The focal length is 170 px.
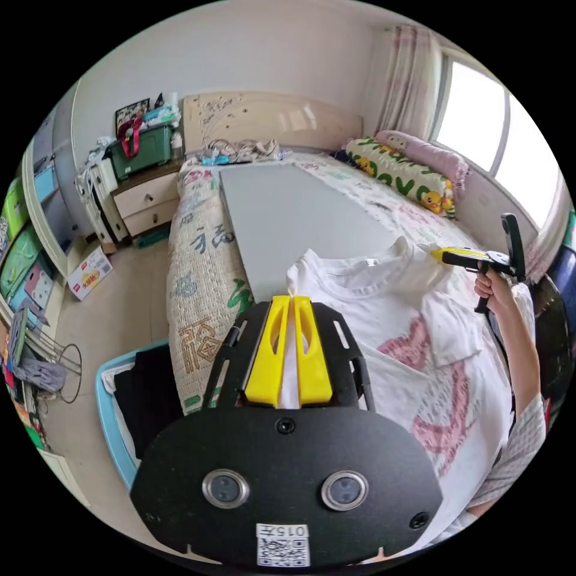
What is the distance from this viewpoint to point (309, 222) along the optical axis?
2.262ft

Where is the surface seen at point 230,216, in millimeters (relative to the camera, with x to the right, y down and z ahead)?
(-271, -345, 680)

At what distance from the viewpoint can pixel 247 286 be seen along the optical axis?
48.6 centimetres

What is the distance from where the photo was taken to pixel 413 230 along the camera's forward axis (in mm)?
849

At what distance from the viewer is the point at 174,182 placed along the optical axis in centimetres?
127.4

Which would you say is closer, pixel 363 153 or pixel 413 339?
pixel 413 339

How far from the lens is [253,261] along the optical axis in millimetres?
518

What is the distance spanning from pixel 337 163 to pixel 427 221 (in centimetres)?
140.4

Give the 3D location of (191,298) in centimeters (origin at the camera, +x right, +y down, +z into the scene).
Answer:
(-29.8, 1.5, 45.6)

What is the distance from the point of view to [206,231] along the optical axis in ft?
2.092

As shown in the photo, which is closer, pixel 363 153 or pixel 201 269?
pixel 201 269

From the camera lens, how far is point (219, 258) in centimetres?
54.7

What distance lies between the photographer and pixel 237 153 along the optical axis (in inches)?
55.01

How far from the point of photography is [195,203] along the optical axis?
786mm

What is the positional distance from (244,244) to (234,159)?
1.524m

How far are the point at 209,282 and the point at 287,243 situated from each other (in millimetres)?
295

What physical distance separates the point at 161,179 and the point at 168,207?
0.350 meters

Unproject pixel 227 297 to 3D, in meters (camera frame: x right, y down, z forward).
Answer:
(-0.179, 0.012, 0.458)

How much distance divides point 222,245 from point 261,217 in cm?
21.7

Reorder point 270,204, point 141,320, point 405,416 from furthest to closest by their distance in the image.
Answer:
point 141,320 → point 270,204 → point 405,416

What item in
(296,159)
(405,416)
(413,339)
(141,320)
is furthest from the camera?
(296,159)

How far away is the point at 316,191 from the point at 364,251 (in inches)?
24.02
